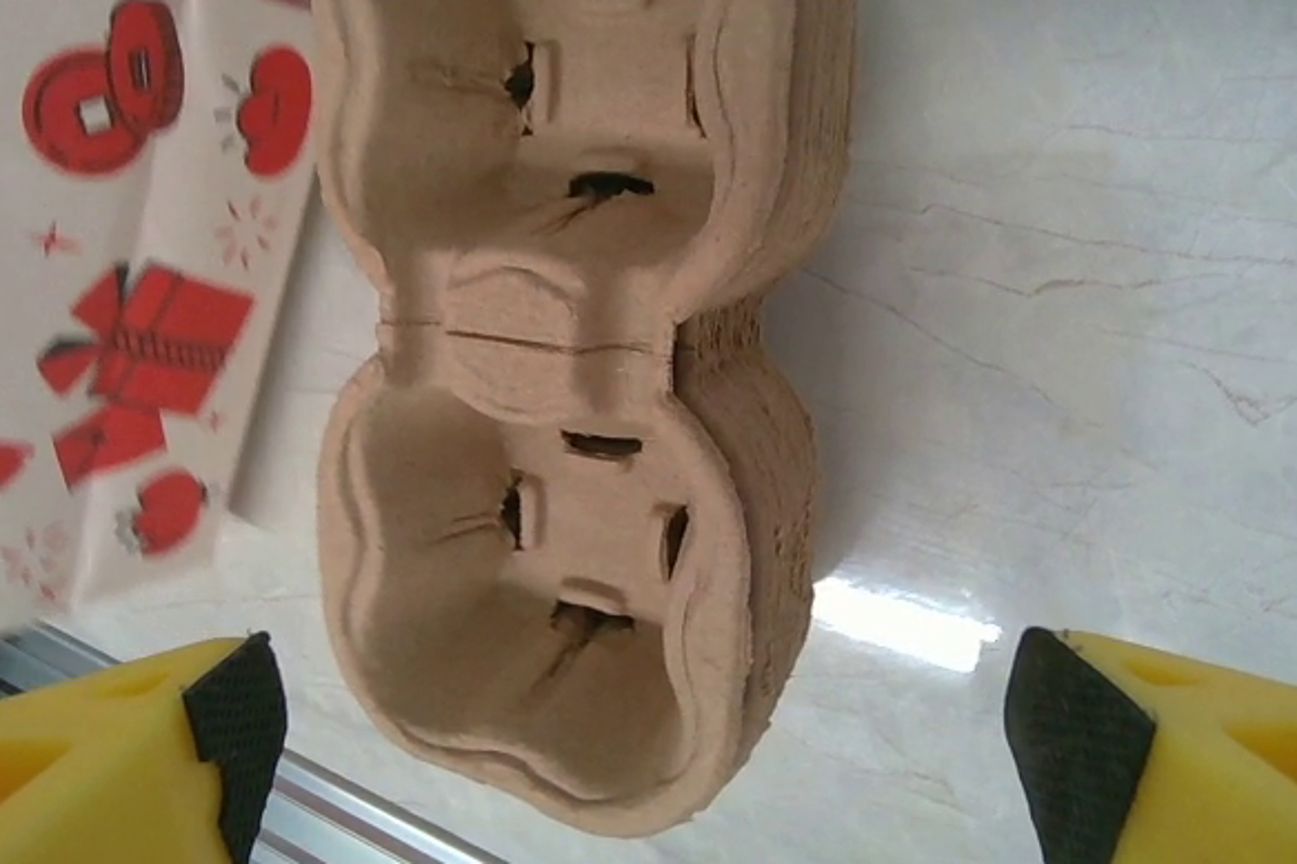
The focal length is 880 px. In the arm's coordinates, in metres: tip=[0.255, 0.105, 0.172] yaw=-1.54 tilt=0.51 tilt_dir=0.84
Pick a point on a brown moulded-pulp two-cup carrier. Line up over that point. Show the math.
Brown moulded-pulp two-cup carrier: pixel (576, 327)
Going straight down, the gripper lands at: (862, 410)
Offset right in the picture ≈ -0.040 m
Offset up in the picture ≈ 0.031 m
Picture right, in the arm's axes = (cos(yaw), sin(yaw)) = (cos(-1.54), sin(-1.54)) = (0.031, -1.000)
Picture up, in the arm's axes = (-sin(yaw), cos(yaw)) = (1.000, 0.031)
Move = offset right · picture right + offset up · picture up = -0.040 · (0.031, -1.000) + 0.031 · (1.000, 0.031) = (0.030, 0.041) m
Target = tip + move = (0.255, 0.105) + (0.030, 0.041) = (0.285, 0.146) m
Length of the move = √(0.030² + 0.041²) = 0.051 m
Lined up before the move (within 0.02 m)? 0.051 ≥ 0.02, so no
